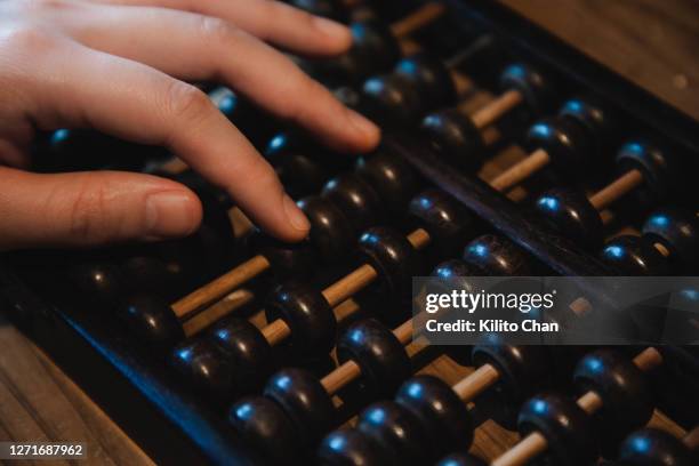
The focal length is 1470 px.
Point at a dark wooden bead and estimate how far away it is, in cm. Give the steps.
Location: (615, 394)
Endpoints: (599, 350), (629, 431)
Size in the image = sqrt((629 - 599)**2 + (431 - 350)**2) = 86 px
Physical size ~ 2.3 cm
Depth = focal length * physical size / size in the image = 1470 * 2.3 / 86 = 39.3 cm
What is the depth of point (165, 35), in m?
0.443
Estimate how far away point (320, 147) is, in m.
0.460
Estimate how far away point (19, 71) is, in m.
0.415
